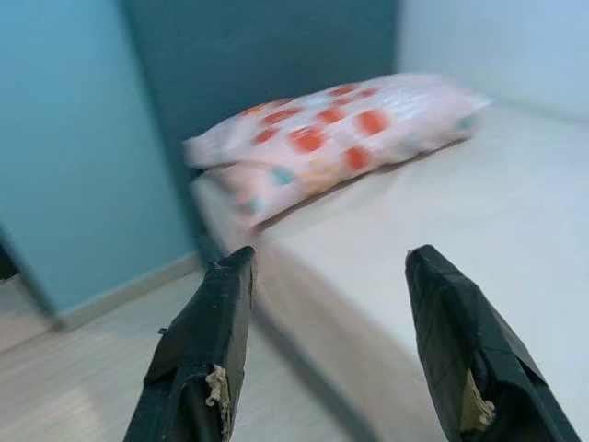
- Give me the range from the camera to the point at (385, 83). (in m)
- around 0.887m
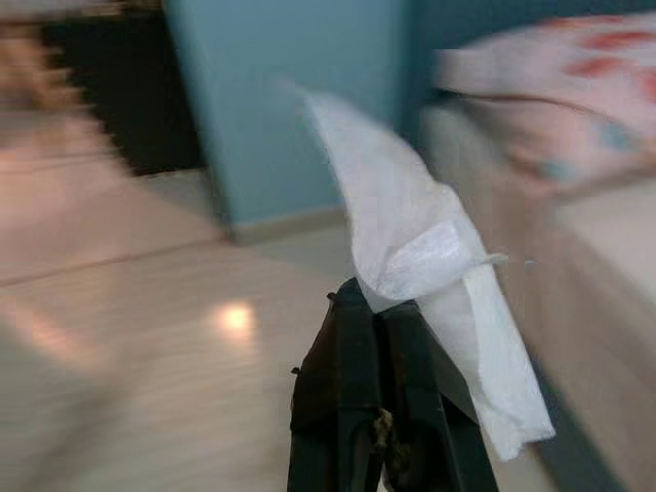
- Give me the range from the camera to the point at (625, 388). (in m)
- around 0.452m
